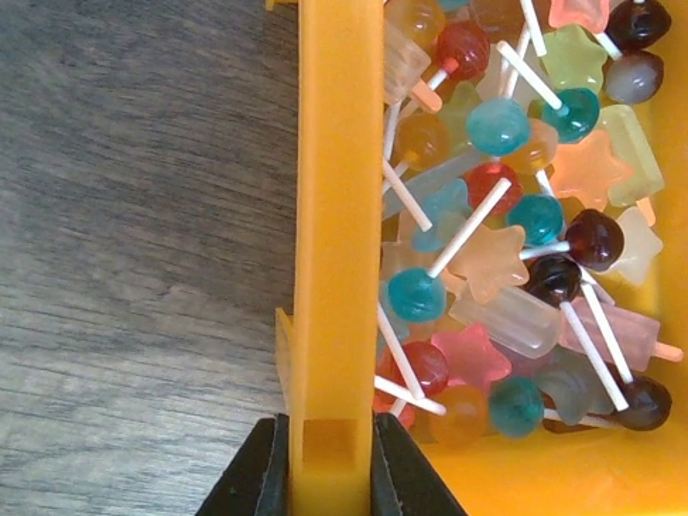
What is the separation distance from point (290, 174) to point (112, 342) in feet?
0.205

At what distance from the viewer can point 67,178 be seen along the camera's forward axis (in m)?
0.134

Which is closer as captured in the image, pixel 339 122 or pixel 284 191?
pixel 339 122

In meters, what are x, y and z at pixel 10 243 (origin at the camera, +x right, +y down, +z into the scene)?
(-0.082, -0.003, 0.132)

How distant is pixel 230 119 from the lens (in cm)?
14.2

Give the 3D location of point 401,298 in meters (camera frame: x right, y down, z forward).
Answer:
(0.014, 0.010, 0.137)

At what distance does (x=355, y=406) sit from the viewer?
0.070 meters

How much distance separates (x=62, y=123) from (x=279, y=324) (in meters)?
0.073

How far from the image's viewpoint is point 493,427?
148mm

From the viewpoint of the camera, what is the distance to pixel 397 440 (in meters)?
0.073

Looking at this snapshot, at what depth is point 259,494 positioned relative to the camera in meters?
0.062

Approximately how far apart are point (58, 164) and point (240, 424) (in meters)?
0.081

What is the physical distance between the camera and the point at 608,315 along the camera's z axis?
0.151m

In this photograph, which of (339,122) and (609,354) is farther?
(609,354)

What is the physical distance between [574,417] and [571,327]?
2.4 cm

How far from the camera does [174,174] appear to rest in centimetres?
13.9

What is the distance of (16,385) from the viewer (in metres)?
0.134

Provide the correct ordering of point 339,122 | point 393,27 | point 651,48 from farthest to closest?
point 651,48, point 393,27, point 339,122

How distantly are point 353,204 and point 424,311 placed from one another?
0.247ft

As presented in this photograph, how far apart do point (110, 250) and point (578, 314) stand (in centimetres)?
12.2

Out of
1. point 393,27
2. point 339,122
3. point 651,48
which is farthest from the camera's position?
point 651,48

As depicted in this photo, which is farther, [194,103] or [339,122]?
[194,103]

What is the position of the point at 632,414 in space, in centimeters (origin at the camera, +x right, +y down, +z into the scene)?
(7.5, 4.1, 14.7)
